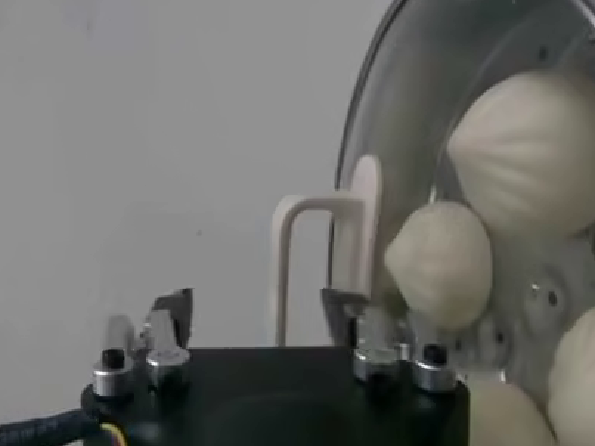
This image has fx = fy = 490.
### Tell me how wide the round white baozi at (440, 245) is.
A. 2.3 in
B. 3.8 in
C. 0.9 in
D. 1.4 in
A

